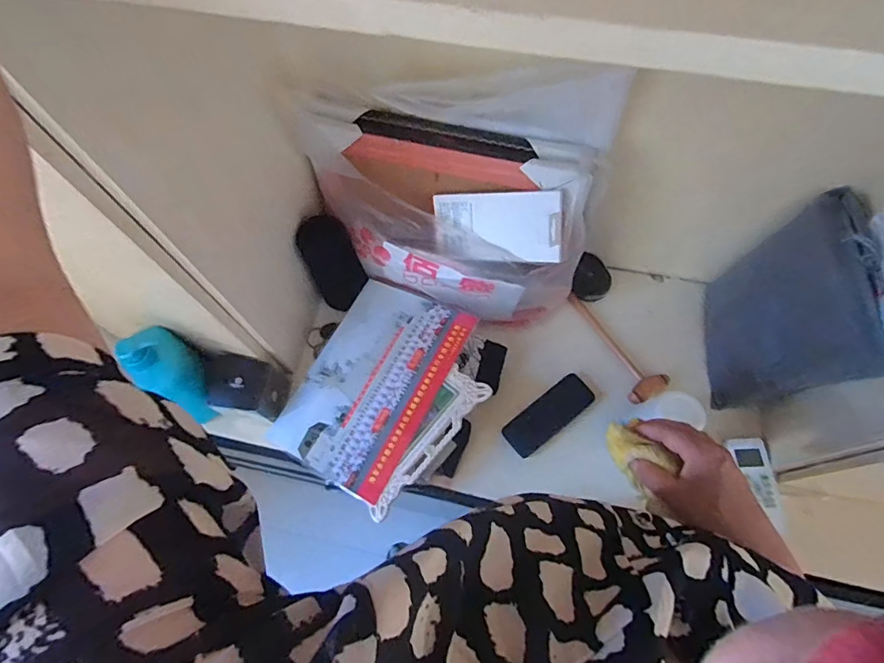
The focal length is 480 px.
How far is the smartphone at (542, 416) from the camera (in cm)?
74.4
